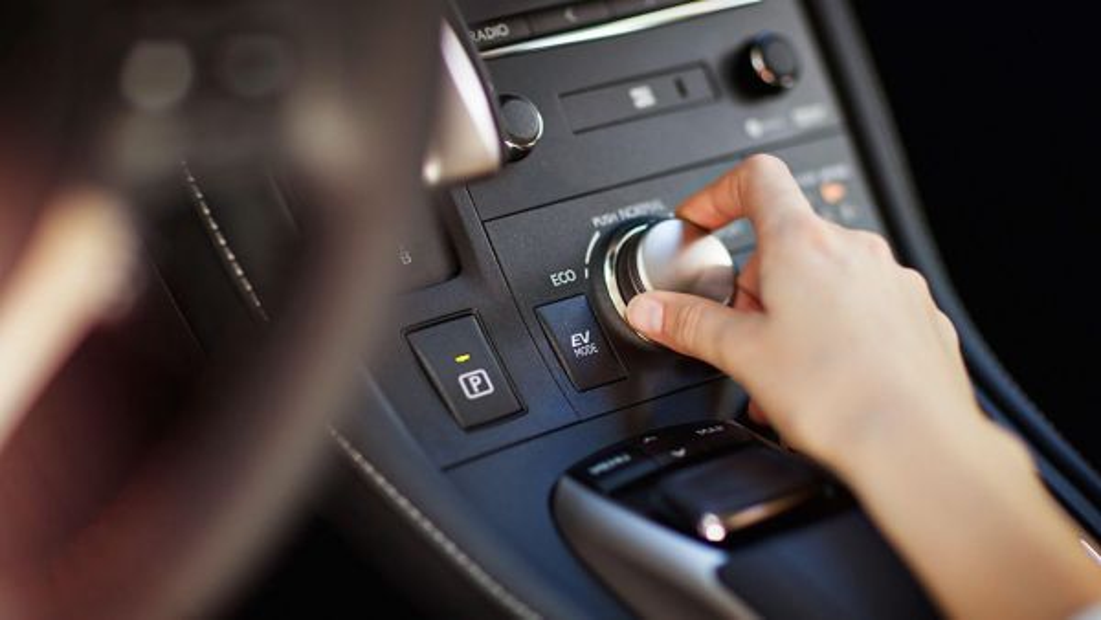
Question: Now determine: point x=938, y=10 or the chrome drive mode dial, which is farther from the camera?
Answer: Point x=938, y=10.

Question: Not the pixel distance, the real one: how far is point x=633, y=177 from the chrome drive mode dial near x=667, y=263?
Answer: 58 mm.

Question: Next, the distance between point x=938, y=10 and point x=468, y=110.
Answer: 325 mm.

